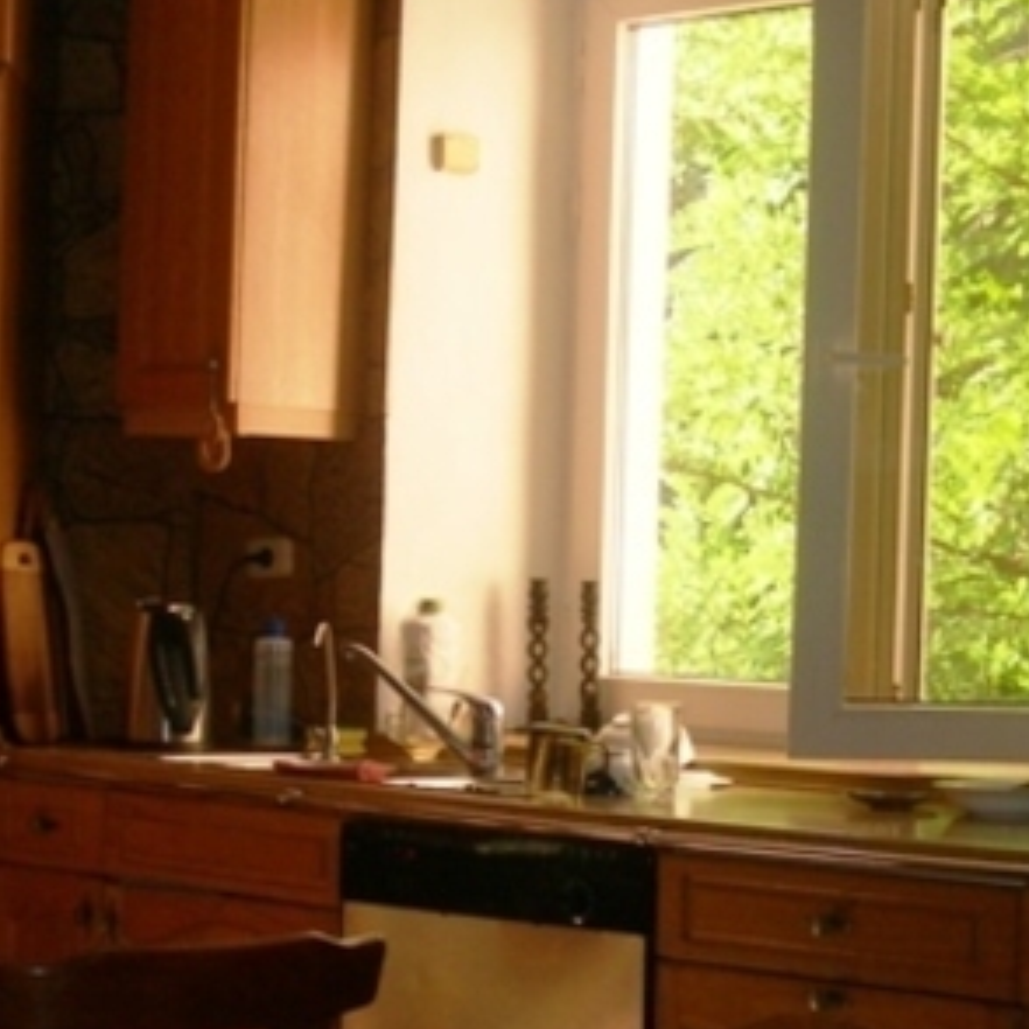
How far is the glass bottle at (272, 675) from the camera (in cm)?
542.0
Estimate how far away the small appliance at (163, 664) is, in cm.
545.0
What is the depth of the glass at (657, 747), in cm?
433.8
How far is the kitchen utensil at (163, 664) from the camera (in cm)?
545.0
